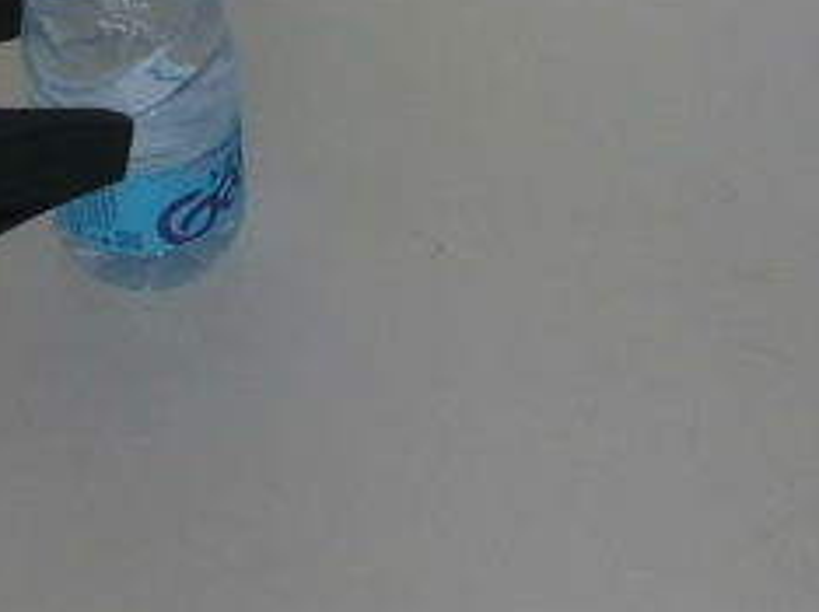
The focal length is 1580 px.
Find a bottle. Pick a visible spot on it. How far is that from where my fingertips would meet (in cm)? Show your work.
Where the fingertips would meet: at (405, 522), depth ≈ 11.9 cm
Bottle: at (138, 54), depth ≈ 45.8 cm
Forward = object depth − fingertip depth = 45.8 − 11.9 = 33.9 cm
Right of the fingertips ≈ -5.9 cm
Down from the fingertips ≈ -4.5 cm
Total distance = √(forward² + right² + down²) = √(33.9² + (-5.9)² + (-4.5)²) = 34.7 cm
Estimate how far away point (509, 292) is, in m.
0.527
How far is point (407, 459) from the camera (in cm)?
48.2
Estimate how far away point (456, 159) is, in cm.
57.1
